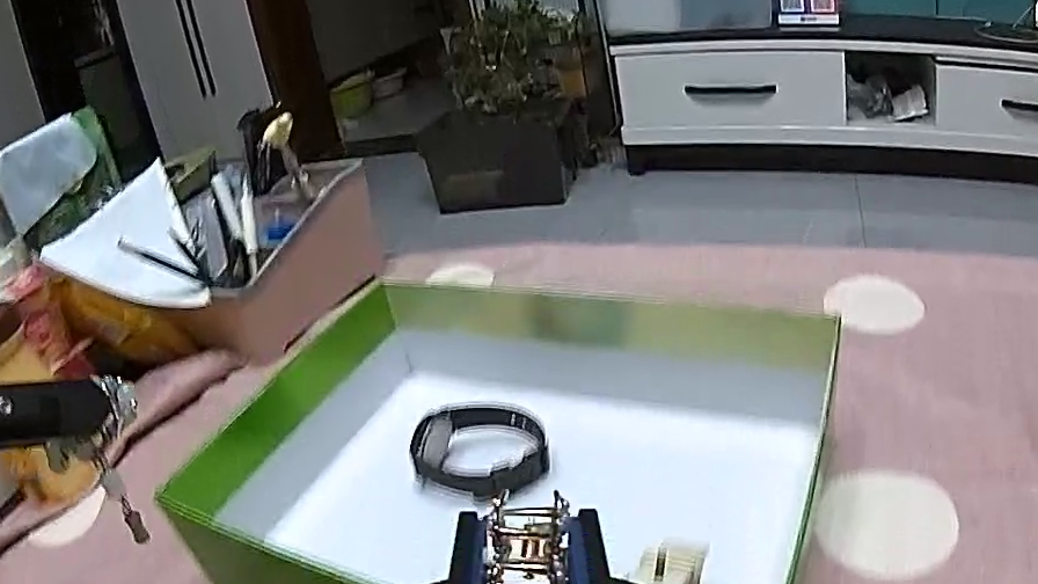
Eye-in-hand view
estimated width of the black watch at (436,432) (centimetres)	7
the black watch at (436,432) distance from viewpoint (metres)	0.38
